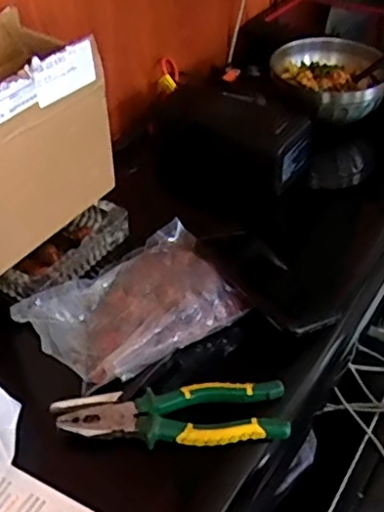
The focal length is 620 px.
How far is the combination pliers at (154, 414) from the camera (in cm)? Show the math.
Edge pixels: (51, 409), (283, 394)
Real size across the view ≈ 20.0 cm
Size in pixels = √((283 - 51)² + (409 - 394)²) = 232 px
Depth = focal length × real size / size in pixels = 620 × 20.0 / 232 = 53.4 cm
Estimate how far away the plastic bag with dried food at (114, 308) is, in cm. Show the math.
Edge pixels: (44, 353), (212, 267)
Real size across the view ≈ 18.6 cm
Size in pixels = √((212 - 44)² + (353 - 267)²) = 189 px
Depth = focal length × real size / size in pixels = 620 × 18.6 / 189 = 61.0 cm
